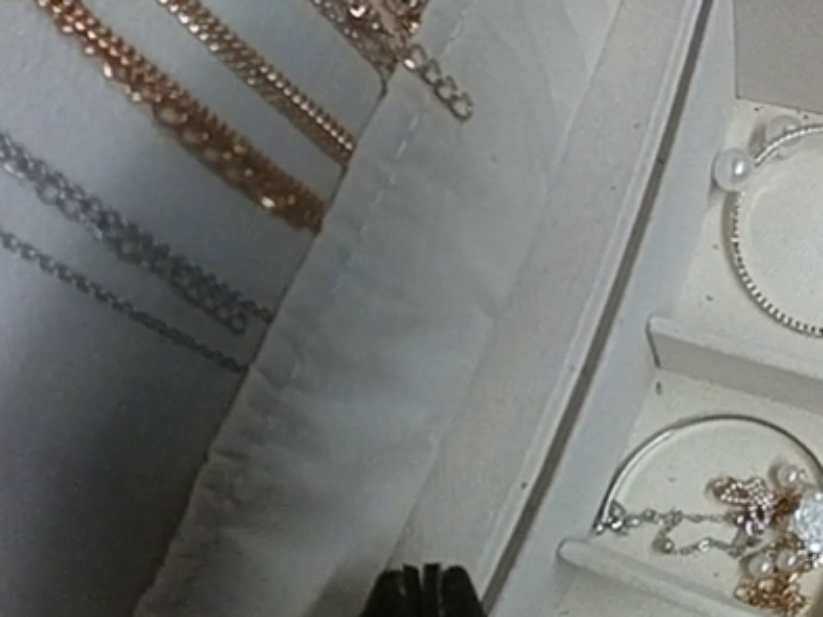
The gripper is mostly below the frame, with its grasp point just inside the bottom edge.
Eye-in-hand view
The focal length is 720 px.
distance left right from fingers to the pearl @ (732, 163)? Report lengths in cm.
right by 8.4 centimetres
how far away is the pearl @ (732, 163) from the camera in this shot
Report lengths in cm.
17.8 centimetres
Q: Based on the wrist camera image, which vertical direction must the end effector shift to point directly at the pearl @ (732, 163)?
up
